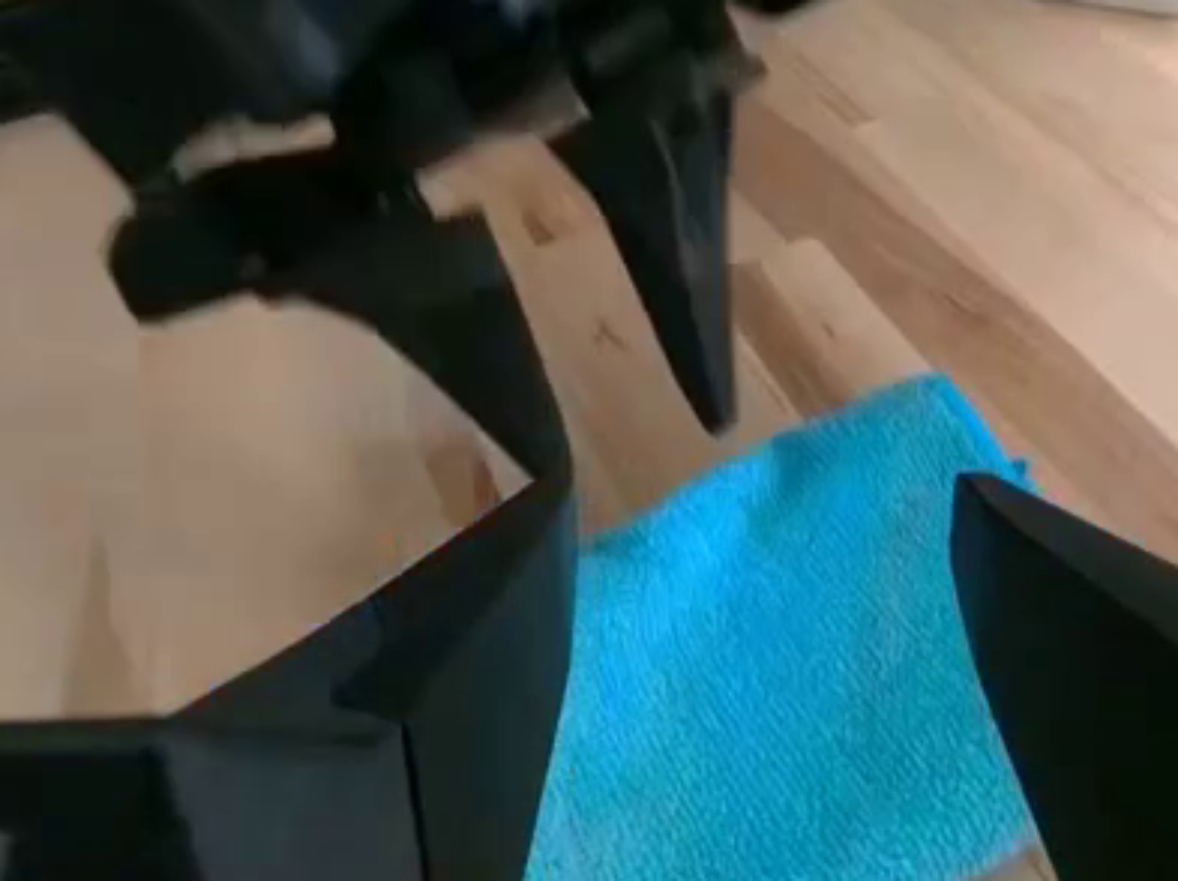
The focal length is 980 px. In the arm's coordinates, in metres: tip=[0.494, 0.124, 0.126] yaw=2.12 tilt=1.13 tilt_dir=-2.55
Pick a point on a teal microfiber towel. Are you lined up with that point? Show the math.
Teal microfiber towel: pixel (774, 753)
Spot straight below the gripper: (774, 865)
Error right in the image ≈ 0.002 m
Error up in the image ≈ 0.022 m
Image right, in the arm's axes = (cos(yaw), sin(yaw)) = (cos(2.12), sin(2.12)) = (-0.522, 0.853)
Image up, in the arm's axes = (-sin(yaw), cos(yaw)) = (-0.853, -0.522)
Move = error right · image right + error up · image up = 0.002 · (-0.522, 0.853) + 0.022 · (-0.853, -0.522) = (-0.020, -0.010) m
Target = tip + move = (0.494, 0.124) + (-0.020, -0.010) = (0.474, 0.114) m
Distance to move = √((-0.020)² + (-0.010)²) = 0.022 m
Lined up (within 0.02 m)? 0.022 ≥ 0.02, so no
